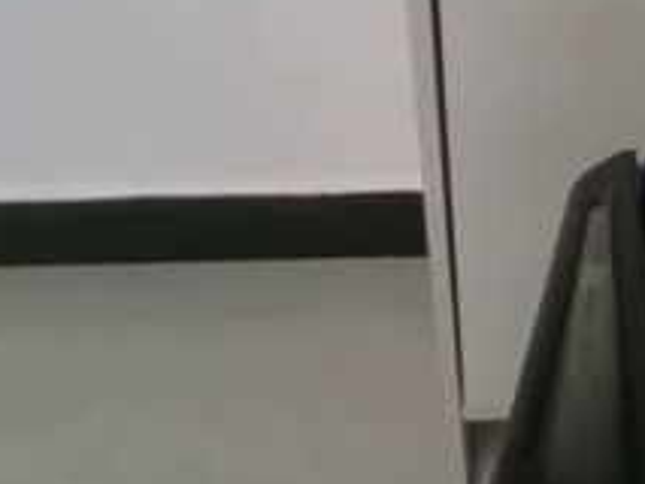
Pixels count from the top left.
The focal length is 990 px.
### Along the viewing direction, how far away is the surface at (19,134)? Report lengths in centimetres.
68.6 centimetres

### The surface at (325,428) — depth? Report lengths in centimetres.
64.1 centimetres

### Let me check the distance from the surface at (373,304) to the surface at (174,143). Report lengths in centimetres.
16.9 centimetres

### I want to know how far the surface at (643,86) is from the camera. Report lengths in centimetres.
33.8 centimetres

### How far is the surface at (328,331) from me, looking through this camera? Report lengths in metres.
0.683 metres

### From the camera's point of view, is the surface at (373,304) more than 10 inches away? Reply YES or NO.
YES

